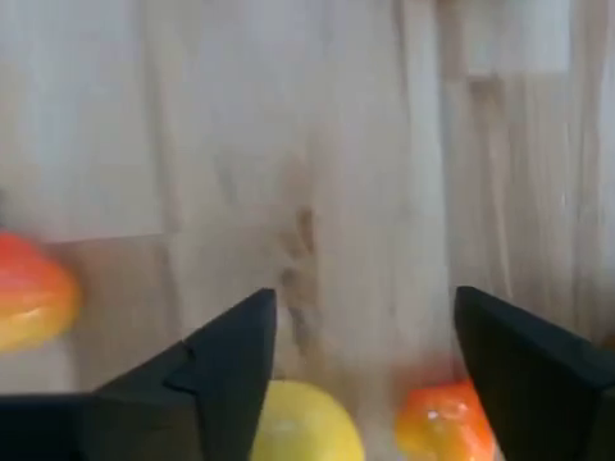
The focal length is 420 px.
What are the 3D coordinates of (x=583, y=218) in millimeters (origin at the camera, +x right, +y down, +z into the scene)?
(95, -4, 137)

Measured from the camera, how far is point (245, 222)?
141mm

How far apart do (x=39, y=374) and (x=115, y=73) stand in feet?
0.347

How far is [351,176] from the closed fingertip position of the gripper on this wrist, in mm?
48

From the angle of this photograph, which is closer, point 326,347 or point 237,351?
point 237,351

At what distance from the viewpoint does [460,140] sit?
0.446ft

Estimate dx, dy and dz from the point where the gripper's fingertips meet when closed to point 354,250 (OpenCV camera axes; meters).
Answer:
(-0.001, -0.012, 0.033)

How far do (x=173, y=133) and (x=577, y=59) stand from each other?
0.135 meters

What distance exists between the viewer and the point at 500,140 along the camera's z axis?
13.5 centimetres

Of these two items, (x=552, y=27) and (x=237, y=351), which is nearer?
(x=237, y=351)

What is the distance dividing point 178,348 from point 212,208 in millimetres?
75

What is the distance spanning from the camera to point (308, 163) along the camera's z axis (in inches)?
5.45

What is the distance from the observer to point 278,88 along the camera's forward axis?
5.35 inches

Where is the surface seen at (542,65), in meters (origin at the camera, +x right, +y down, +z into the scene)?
(0.078, -0.054, 0.132)

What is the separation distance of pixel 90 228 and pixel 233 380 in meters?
0.096

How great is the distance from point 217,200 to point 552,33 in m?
0.123

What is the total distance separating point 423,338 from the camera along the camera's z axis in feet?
0.473

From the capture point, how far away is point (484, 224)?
13.9 centimetres

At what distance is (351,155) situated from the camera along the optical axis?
0.138 m

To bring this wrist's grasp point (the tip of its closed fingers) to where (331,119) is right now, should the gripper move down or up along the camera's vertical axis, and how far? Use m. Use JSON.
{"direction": "up", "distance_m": 0.055}

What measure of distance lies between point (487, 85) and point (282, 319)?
0.342ft

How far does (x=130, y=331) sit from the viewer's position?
147 mm

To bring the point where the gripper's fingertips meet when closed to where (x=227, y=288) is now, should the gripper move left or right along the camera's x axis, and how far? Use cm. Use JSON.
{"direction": "left", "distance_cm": 4.4}

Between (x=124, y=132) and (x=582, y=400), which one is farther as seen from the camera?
(x=124, y=132)

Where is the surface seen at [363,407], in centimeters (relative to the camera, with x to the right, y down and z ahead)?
(2.0, 6.3, 14.8)
